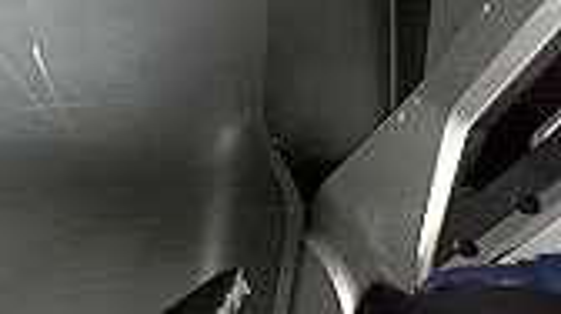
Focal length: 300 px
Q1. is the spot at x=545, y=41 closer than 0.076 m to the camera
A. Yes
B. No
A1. B

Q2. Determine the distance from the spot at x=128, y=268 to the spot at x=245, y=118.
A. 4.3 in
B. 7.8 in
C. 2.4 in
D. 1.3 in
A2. A

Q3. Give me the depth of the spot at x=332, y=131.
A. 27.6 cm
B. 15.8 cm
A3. A

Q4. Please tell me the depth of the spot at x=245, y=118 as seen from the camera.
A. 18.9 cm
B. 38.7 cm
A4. A

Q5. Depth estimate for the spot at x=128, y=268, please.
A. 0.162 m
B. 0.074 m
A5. A

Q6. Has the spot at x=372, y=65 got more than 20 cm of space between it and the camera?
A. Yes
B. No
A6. A

